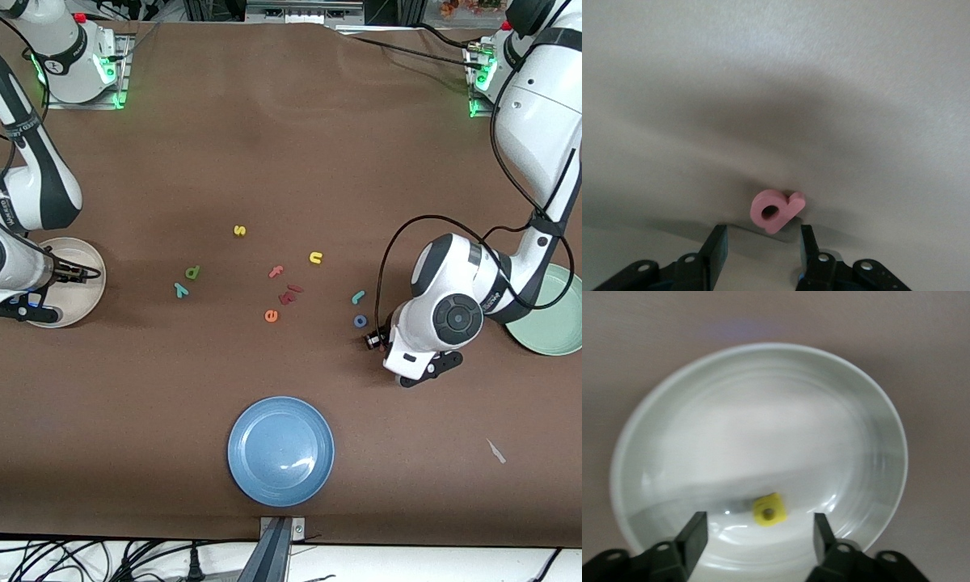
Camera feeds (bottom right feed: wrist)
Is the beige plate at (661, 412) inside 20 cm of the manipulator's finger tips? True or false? true
